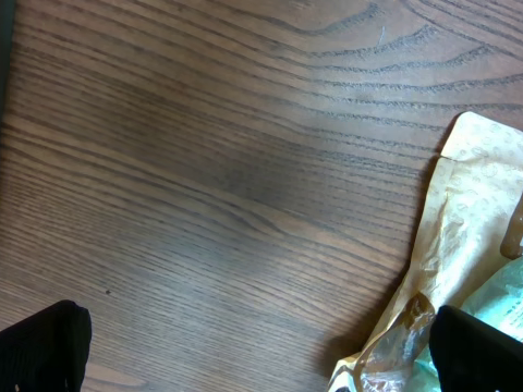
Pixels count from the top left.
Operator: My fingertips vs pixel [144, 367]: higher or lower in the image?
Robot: Higher.
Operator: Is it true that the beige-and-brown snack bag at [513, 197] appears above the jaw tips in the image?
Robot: Yes.
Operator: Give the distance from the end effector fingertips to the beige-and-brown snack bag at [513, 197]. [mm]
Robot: 170 mm.
